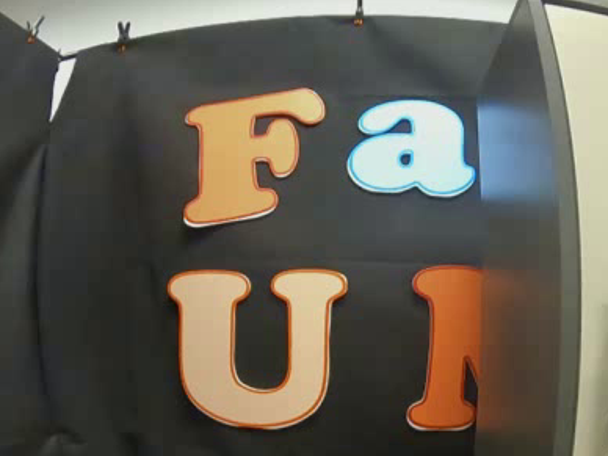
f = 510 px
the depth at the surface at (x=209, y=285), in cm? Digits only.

90.9

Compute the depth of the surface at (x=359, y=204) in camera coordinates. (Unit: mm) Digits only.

929

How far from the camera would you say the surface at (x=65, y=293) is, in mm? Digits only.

882

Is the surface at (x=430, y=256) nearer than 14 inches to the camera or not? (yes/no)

no

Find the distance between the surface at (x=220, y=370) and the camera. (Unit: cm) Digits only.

86.5

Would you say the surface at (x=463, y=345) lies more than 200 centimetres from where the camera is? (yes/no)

no

